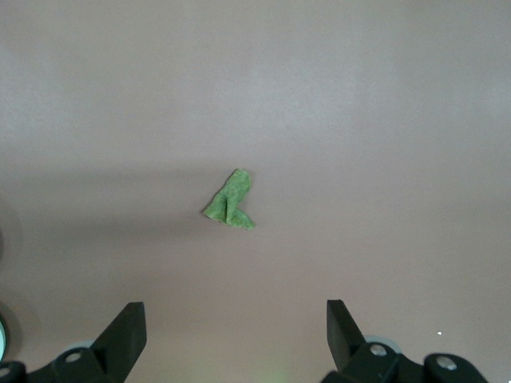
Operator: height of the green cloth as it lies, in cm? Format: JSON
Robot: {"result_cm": 2.0}
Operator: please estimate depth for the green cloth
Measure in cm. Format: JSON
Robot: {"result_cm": 58.5}
